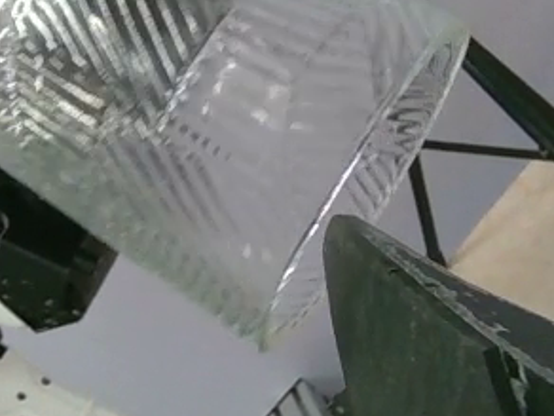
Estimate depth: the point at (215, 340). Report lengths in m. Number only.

0.904

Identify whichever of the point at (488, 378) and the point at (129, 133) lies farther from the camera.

point at (129, 133)

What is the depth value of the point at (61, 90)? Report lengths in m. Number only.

0.154

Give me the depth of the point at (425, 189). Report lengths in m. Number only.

0.860

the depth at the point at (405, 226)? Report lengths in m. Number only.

0.890

